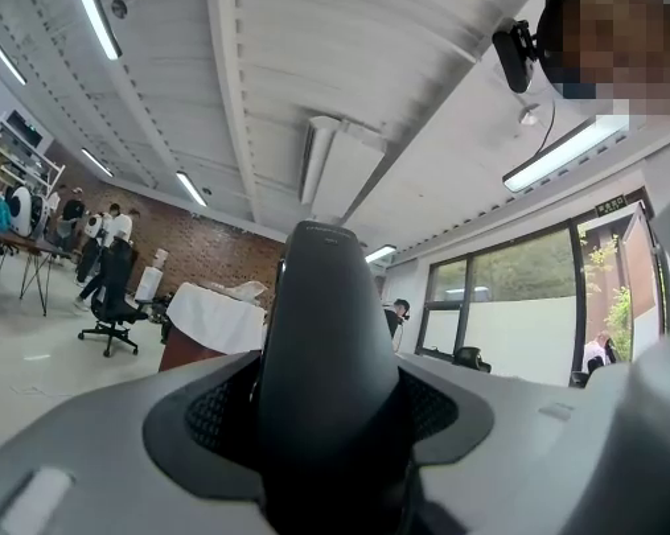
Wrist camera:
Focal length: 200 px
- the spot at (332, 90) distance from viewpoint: 1.4 m
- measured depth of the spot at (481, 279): 2.6 m
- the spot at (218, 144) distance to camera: 2.3 m
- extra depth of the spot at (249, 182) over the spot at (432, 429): 2.8 m
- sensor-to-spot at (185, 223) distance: 3.8 m
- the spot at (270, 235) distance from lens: 4.3 m
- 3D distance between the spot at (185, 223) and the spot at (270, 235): 2.0 m
